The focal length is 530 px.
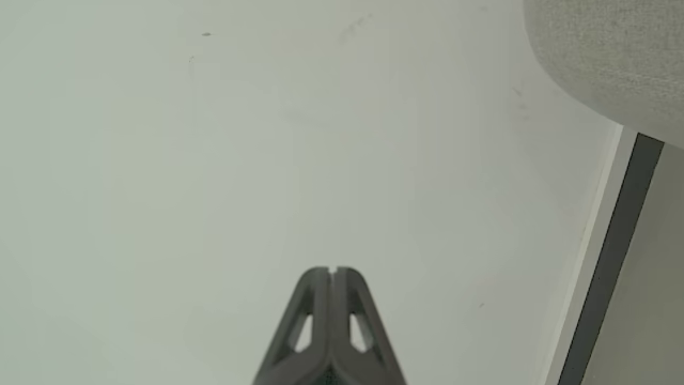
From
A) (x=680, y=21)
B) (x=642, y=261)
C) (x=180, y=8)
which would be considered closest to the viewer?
(x=680, y=21)

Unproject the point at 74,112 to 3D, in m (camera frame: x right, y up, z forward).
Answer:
(-0.319, 0.095, 0.625)

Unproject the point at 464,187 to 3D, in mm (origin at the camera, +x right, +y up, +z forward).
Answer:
(161, 7, 694)

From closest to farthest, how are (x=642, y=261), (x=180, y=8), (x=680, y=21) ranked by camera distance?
(x=680, y=21) < (x=180, y=8) < (x=642, y=261)

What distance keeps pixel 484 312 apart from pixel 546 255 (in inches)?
4.77

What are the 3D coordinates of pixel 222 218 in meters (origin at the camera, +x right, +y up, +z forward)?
(-0.157, -0.034, 0.681)

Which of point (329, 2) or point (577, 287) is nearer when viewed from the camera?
point (329, 2)

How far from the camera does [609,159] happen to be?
69.5 cm

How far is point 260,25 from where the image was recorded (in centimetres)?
61.5

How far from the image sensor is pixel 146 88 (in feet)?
2.05

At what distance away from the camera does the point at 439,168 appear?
26.88 inches

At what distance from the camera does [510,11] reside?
2.070ft

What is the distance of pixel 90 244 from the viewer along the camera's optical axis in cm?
67.5

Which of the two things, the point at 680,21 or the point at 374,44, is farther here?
the point at 374,44

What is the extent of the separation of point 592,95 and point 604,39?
60 mm

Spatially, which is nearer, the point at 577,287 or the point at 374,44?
the point at 374,44

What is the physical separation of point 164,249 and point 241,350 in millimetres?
186

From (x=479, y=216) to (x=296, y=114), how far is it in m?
0.28

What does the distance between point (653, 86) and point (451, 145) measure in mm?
412

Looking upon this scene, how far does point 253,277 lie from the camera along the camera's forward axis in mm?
710

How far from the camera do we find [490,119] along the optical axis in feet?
2.20

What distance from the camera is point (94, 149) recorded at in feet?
2.10

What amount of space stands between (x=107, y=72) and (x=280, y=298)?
35.8 cm
